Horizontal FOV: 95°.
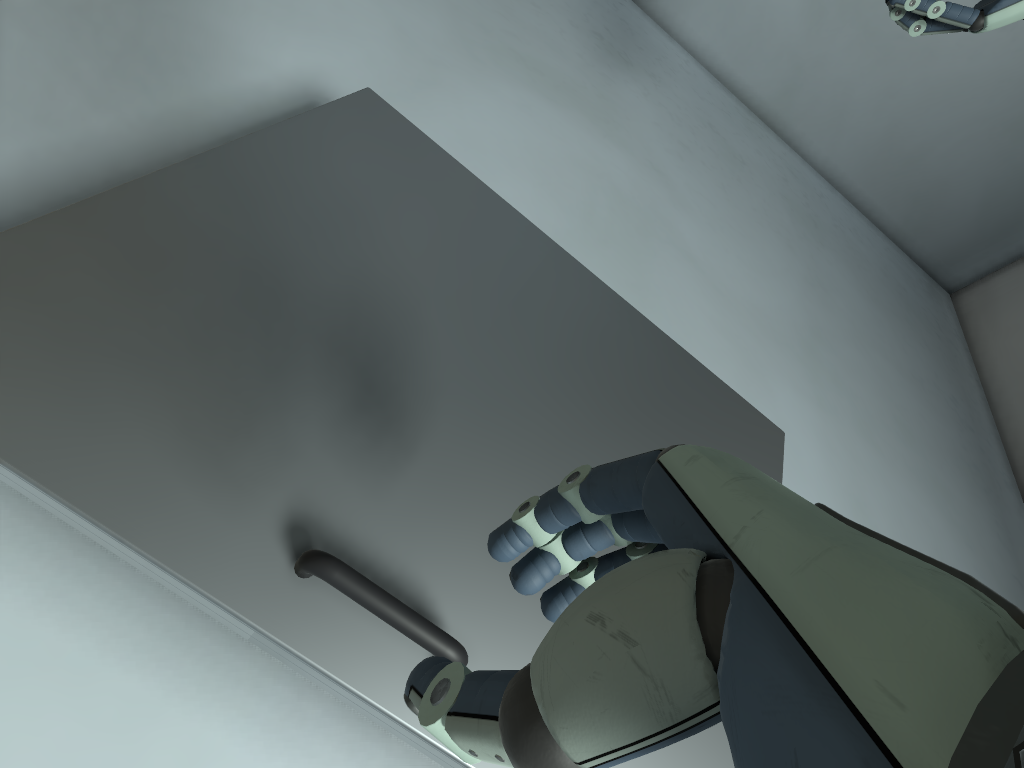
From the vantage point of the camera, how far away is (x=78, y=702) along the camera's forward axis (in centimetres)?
22.9

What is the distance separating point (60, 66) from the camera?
38.4cm

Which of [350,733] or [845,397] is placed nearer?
[350,733]

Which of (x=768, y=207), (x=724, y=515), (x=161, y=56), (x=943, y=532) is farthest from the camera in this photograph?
(x=768, y=207)

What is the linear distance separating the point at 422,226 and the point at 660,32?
133.0 cm

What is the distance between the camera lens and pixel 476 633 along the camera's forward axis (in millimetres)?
237

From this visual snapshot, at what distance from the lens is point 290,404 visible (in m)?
0.247

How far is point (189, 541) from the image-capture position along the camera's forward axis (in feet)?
0.656

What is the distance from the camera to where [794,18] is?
118.0 centimetres

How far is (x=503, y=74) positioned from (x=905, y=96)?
1.133 meters

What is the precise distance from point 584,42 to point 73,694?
119.1 cm

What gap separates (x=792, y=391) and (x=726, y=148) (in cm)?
67.7

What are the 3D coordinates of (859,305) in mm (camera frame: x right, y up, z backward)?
(750, 169, -1011)

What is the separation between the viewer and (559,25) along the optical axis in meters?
0.948

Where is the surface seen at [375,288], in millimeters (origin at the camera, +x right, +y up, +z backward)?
(-90, 63, -308)

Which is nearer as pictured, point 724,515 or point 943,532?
point 724,515

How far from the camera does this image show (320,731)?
0.267 metres

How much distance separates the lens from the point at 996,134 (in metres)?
1.165

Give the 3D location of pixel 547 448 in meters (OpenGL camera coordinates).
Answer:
(0.024, -0.043, -0.313)

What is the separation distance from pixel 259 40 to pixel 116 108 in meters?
0.196

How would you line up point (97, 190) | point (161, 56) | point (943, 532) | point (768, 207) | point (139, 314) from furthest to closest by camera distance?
point (768, 207), point (943, 532), point (161, 56), point (97, 190), point (139, 314)

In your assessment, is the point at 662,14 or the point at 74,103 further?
the point at 662,14

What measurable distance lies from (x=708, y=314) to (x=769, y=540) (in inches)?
26.81
